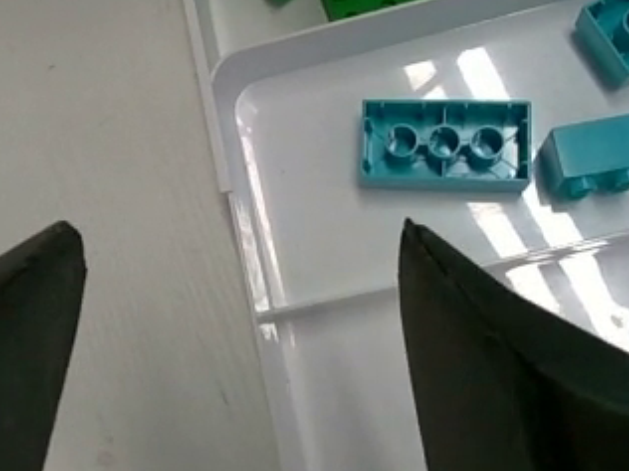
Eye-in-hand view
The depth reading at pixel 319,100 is 33.1 centimeters.
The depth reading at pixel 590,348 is 9.3 centimeters.
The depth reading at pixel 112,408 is 33.1 centimeters.
